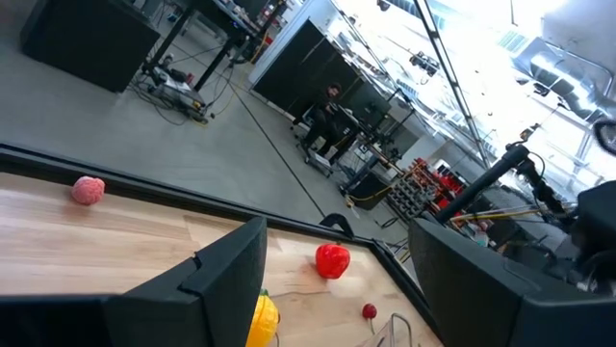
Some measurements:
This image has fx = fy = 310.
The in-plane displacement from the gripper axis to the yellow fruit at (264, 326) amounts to 5.3 cm left and 16.8 cm down.
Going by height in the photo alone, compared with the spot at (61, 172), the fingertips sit lower.
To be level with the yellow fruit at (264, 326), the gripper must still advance 12.2 cm.
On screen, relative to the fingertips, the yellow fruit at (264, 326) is lower.
